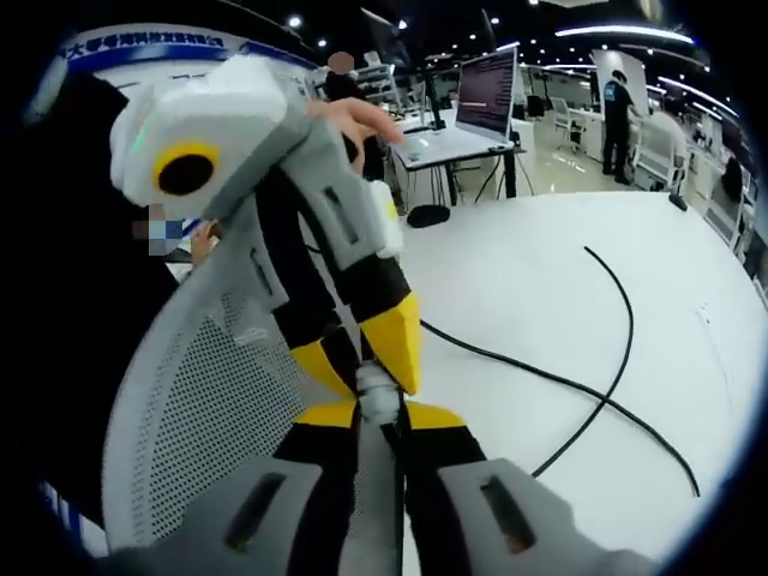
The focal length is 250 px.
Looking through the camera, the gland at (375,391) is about 4.3 inches away.
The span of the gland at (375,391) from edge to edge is 0.8 inches.
